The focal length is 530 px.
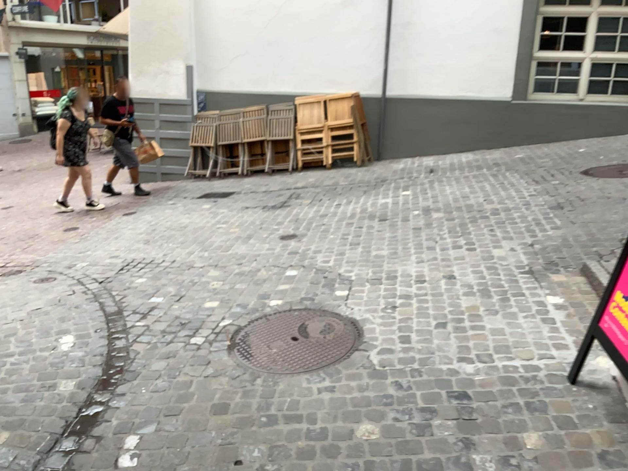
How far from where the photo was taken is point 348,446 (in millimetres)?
2051

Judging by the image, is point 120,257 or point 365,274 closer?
point 365,274

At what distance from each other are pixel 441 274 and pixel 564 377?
1.25 metres

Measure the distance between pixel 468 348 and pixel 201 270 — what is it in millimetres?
2211

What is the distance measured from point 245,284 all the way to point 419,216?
185 centimetres

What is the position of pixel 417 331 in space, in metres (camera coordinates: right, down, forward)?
(0.59, 0.52, 2.85)

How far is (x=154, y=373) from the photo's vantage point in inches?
106

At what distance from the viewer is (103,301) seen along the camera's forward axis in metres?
3.57

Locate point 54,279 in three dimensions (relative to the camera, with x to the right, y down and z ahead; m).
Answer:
(-1.96, 0.34, 4.07)

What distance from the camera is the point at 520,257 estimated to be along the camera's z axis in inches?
144

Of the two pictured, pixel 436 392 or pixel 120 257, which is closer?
pixel 436 392

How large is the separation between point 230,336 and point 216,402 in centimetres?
63

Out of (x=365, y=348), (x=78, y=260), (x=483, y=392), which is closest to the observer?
(x=483, y=392)

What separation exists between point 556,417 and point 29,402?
90.1 inches

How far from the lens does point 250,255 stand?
4.32 m

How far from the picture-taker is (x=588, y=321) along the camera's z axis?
9.20 ft

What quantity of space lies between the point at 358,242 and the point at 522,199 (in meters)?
1.68

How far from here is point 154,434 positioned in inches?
87.4

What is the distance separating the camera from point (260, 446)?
2.09 metres

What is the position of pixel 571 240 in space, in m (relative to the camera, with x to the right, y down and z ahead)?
(1.91, 0.03, 3.83)

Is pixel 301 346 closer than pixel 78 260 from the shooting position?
Yes

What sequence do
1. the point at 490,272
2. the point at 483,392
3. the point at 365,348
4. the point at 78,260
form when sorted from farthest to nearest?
1. the point at 78,260
2. the point at 490,272
3. the point at 365,348
4. the point at 483,392

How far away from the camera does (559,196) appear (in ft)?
15.6
